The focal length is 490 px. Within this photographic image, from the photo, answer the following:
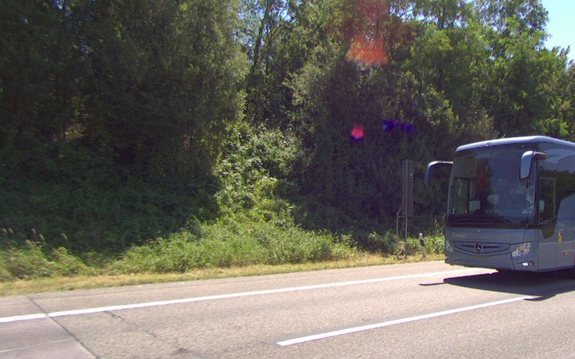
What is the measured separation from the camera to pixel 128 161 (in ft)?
67.8

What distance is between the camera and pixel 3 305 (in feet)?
28.9

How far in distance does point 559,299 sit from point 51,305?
29.2ft

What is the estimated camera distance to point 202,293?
9.58 meters

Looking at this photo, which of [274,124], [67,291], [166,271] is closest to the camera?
[67,291]

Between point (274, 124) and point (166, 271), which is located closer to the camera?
point (166, 271)

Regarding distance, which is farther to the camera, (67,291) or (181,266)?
(181,266)

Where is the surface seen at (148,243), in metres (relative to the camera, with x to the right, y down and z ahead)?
(-4.22, 1.91, 15.62)

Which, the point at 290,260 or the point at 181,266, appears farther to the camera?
the point at 290,260

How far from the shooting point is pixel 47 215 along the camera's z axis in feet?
51.4

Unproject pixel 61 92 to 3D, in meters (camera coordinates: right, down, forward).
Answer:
(-7.61, -2.80, 17.99)

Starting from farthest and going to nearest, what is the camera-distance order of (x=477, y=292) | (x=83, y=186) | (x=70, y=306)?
(x=83, y=186)
(x=477, y=292)
(x=70, y=306)

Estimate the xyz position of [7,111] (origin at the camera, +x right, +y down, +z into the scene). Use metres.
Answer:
(-8.98, -2.08, 17.29)

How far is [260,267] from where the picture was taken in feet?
46.7

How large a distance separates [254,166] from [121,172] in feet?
19.9

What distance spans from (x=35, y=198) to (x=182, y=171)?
614 cm

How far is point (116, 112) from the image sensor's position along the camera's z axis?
1864 cm

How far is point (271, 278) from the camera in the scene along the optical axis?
475 inches

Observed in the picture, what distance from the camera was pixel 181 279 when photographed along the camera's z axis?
12001mm

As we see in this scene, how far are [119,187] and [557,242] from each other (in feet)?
48.0

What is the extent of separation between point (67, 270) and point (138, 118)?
22.9 feet

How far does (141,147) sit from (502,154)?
13505mm

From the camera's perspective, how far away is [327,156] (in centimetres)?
2243
